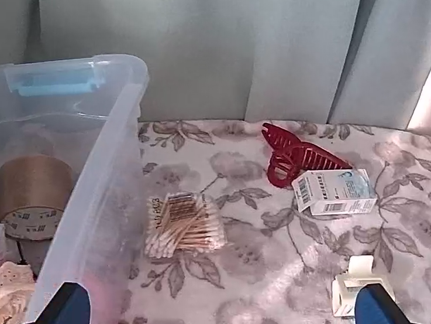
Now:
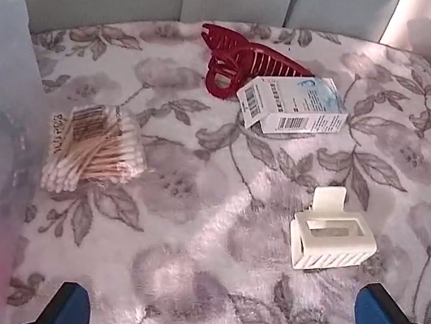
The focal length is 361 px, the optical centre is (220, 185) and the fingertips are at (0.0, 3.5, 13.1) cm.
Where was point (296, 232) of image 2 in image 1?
[336, 289]
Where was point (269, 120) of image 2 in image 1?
[317, 206]
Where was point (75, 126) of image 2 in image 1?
[170, 208]
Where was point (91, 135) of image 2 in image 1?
[184, 216]
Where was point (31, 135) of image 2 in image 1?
[132, 211]
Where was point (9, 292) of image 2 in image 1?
out of view
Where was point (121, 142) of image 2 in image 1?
[207, 222]
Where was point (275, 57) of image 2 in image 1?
[320, 153]
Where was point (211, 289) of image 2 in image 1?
out of view
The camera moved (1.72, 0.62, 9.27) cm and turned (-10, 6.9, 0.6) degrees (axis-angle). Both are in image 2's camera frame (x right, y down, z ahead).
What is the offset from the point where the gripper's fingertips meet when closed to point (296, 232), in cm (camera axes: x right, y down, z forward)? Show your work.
Match in image 1: (336, 289)
Lens distortion: too large to triangulate
Estimated depth ≈ 24.1 cm
Right of the camera = (x - centre x) * depth / focal length = (296 - 220) * 24.1 / 361 = 5.1 cm
Down from the camera = (y - centre y) * depth / focal length = (232 - 185) * 24.1 / 361 = 3.1 cm
Offset = (right, down, depth) - fingertips = (5.1, 3.1, 24.1) - (0.0, 3.5, 13.1) = (5.1, -0.4, 11.0) cm
Would closing now pinch that exact spot? no
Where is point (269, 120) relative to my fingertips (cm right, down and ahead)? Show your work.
Match in image 1: (317, 206)
Lens distortion: small
Corrected for the turn = (317, 206) rotated by (10, -6.9, -0.6) degrees = (272, 142)
Shift in y = 142 - 120 = 22 px
Pixels from centre = 142 - 185 = -43 px
Depth = (focal length * move down - pixels from centre * move ahead) / shift = (361 * 0.62 - (-43) * 9.27) / 22 = (223.82 - (-398.61)) / 22 = 622.43 / 22 = 28.3 cm
Right of the camera = (x - centre x) * depth / focal length = (269 - 220) * 28.3 / 361 = 3.8 cm
Down from the camera = (y - centre y) * depth / focal length = (120 - 185) * 28.3 / 361 = -5.1 cm
Offset = (right, down, depth) - fingertips = (3.8, -5.1, 28.3) - (0.0, 3.5, 13.1) = (3.8, -8.6, 15.2) cm
Would closing now pinch that exact spot? no
